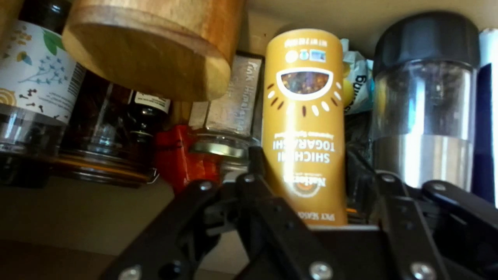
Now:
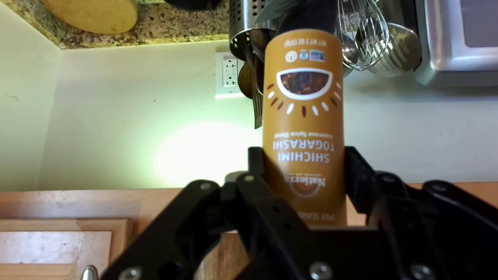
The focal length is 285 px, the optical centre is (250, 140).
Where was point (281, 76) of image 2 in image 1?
moved
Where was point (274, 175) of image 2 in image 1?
moved
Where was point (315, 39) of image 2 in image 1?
moved
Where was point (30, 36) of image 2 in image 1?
out of view
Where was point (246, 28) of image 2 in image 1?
out of view
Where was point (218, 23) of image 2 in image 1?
out of view
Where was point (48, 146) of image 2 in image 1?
out of view
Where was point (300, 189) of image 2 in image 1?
moved
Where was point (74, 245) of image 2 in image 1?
out of view
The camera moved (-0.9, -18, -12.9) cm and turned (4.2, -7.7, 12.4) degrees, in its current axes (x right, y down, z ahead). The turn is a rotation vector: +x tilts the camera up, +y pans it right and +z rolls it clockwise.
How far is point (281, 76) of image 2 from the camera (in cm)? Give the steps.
Match in image 1: it moved, so can't triangulate
Depth ≈ 15.5 cm
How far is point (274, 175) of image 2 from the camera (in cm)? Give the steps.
Match in image 1: it moved, so can't triangulate
Depth ≈ 14.6 cm
